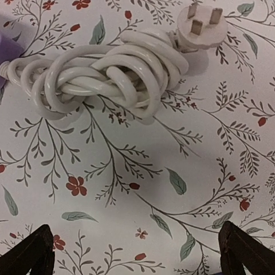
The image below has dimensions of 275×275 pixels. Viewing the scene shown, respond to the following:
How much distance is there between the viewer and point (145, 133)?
0.508 feet

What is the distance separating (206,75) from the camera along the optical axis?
0.155m

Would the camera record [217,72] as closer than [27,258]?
No

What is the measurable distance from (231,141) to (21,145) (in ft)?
0.605

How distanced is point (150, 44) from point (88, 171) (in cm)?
10.6

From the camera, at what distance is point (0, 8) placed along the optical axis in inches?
5.82

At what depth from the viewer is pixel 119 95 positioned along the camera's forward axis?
12.0 cm

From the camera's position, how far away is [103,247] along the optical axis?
0.510ft

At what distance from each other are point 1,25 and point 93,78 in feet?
0.475

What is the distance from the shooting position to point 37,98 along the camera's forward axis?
0.113 meters

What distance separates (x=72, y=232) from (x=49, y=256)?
74 mm

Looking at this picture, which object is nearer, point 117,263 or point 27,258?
point 27,258

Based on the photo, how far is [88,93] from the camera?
12.0 centimetres

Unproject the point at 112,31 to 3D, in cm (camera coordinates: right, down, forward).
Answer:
(-2.1, -9.2, 15.2)

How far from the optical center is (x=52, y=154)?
153 millimetres

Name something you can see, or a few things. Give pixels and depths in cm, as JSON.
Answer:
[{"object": "white three-pin plug", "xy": [201, 24], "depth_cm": 10.1}]

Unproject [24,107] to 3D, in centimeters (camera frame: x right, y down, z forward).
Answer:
(-10.0, -2.6, 15.1)

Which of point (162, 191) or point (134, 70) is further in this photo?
point (162, 191)
